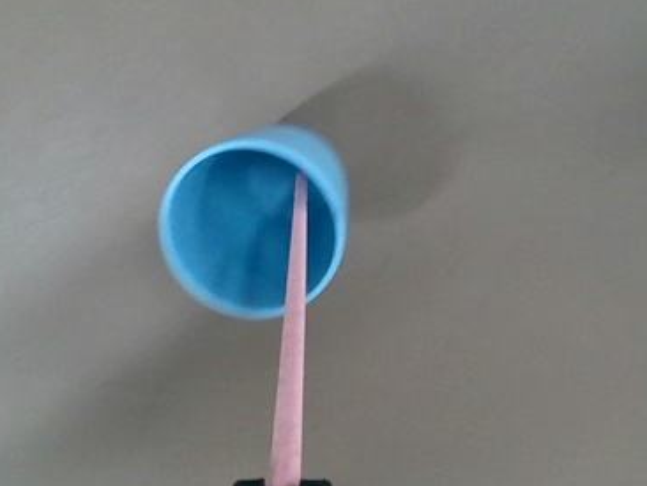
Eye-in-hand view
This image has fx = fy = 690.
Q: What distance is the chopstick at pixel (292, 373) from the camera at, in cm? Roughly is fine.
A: 19 centimeters.
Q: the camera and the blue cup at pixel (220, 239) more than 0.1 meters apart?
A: Yep.
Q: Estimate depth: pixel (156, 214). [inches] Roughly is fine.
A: 16 inches.
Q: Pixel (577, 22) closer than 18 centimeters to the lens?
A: Nope.
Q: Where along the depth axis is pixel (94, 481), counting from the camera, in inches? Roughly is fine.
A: 19 inches.
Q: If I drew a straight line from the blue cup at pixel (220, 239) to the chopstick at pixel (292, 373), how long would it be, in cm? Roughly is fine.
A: 16 centimeters.
